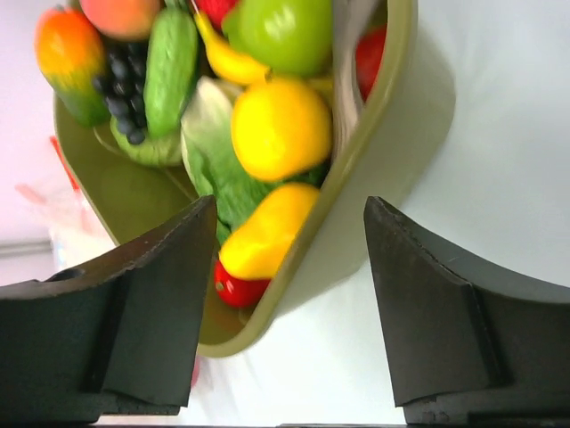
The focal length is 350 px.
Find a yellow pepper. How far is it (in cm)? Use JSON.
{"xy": [254, 251], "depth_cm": 25.6}
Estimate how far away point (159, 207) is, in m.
0.402
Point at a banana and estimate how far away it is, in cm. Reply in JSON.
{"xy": [236, 67], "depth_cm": 32.4}
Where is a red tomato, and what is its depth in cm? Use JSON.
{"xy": [369, 53], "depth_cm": 21.8}
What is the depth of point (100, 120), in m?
0.404
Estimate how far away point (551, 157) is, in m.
0.266
